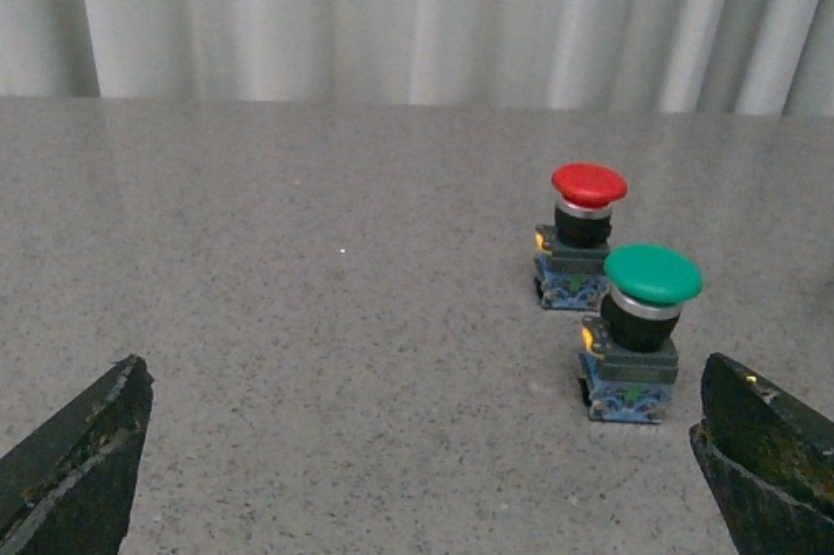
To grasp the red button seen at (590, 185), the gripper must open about 4cm.
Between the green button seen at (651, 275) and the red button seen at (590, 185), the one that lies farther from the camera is the red button.
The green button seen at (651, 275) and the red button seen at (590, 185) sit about 8cm from each other.
